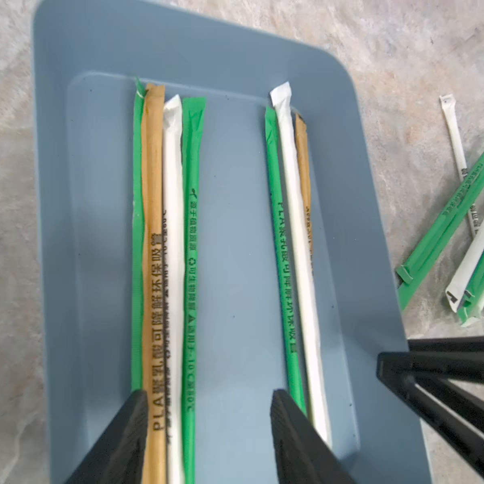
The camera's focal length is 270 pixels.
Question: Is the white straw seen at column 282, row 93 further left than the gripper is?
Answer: No.

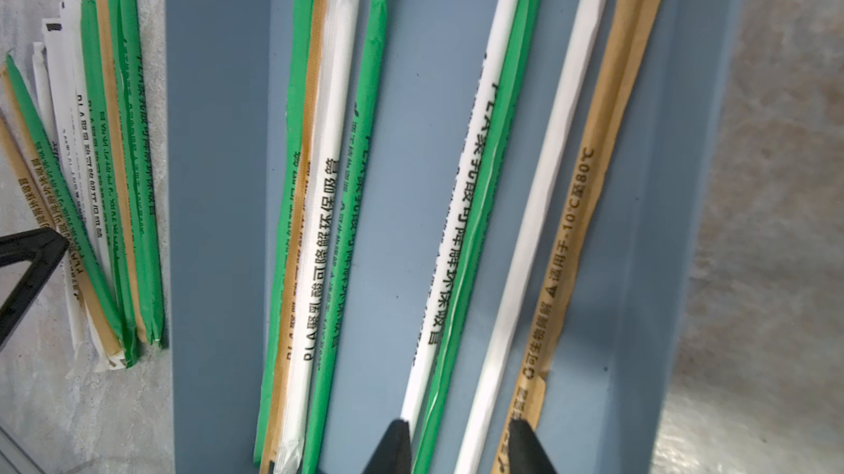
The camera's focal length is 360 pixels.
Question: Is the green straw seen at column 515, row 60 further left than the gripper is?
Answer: No.

